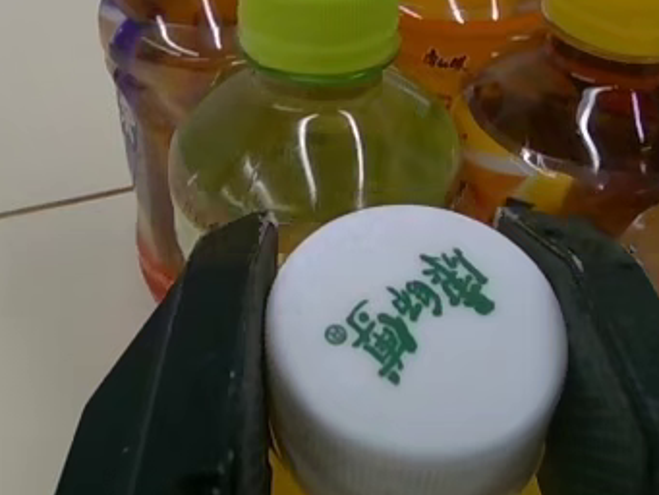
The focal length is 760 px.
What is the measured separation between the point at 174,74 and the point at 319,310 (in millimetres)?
125

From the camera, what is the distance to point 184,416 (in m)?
0.062

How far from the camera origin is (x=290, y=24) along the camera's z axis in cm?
12.8

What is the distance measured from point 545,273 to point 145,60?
0.438 ft

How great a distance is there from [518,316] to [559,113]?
88mm

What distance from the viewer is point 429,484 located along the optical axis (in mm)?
72

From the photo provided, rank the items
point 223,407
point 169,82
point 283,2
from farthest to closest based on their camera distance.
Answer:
point 169,82, point 283,2, point 223,407

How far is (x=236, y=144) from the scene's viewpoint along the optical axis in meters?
0.143

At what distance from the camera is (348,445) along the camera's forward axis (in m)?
0.072

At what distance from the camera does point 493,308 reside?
0.258ft

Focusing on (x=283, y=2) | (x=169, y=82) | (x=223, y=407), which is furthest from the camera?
(x=169, y=82)

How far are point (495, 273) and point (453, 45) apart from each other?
5.00 inches

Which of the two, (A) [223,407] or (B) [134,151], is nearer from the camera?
(A) [223,407]

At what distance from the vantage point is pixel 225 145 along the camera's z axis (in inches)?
5.66

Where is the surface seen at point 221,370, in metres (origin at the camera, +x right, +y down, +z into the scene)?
(-0.009, 0.010, 0.065)

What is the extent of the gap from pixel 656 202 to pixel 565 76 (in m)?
0.031

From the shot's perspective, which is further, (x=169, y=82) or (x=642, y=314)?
(x=169, y=82)

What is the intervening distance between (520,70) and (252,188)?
6.6 centimetres

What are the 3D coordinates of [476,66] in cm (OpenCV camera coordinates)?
(3.8, -4.7, 19.5)

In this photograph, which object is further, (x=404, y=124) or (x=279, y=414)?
(x=404, y=124)

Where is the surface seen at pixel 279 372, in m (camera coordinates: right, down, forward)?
(-0.005, 0.012, 0.076)

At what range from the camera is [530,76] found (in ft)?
0.525

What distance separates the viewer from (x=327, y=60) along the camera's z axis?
5.21 inches
